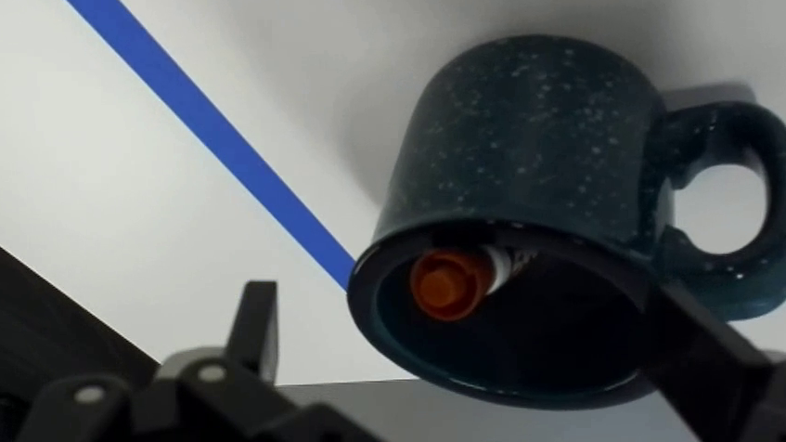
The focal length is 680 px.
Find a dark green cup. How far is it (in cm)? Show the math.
Pixel: (548, 154)
Edges: (395, 169), (772, 309)
Size in pixels = sqrt((772 - 395)**2 + (309 - 169)**2) = 402 px
Real size ~ 11.2 cm
Depth = focal length * real size / size in pixels = 680 * 11.2 / 402 = 18.9 cm
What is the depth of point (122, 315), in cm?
51.8
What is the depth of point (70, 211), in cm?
42.0
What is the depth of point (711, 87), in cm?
22.9
